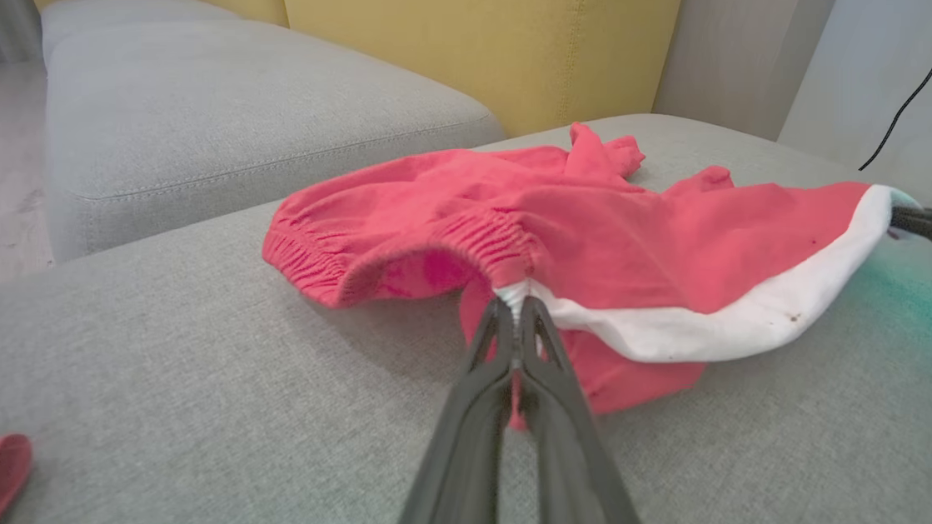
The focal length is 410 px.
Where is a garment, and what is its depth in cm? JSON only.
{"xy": [382, 222], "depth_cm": 18.3}
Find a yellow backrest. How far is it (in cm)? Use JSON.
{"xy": [541, 32], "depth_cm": 60.3}
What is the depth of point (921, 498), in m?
0.143
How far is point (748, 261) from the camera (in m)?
0.185
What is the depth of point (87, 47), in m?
0.739
